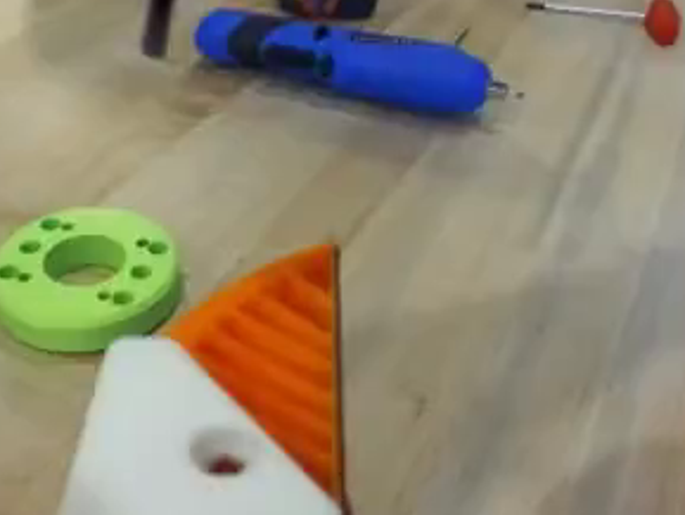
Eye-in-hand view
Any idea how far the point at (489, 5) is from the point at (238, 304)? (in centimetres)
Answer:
Approximately 62.5 centimetres
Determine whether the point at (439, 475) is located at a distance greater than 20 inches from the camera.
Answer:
No
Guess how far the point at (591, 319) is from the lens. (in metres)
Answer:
Approximately 0.429 metres
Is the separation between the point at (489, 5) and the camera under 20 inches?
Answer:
No
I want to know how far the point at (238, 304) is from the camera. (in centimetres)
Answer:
Approximately 16.9 centimetres
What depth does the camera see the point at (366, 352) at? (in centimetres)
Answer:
Approximately 40.0 centimetres
